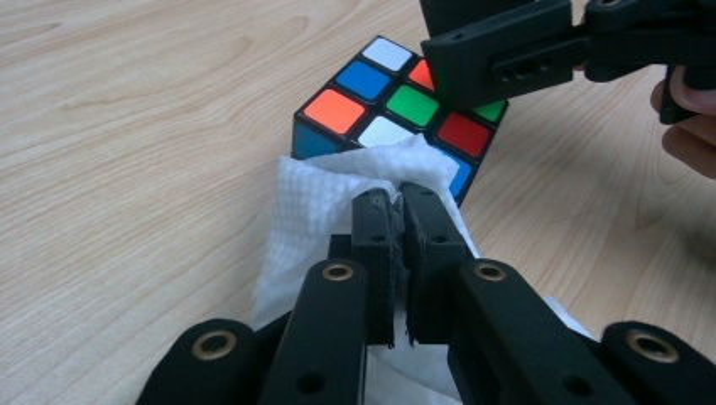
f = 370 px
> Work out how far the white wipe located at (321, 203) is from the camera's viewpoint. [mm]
96 mm
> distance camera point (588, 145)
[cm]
21.4 cm
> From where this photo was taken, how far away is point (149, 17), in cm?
20.3 cm
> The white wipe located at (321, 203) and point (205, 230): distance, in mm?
69 mm
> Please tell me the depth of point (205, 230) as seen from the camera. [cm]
14.3 cm
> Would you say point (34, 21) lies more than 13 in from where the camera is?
no
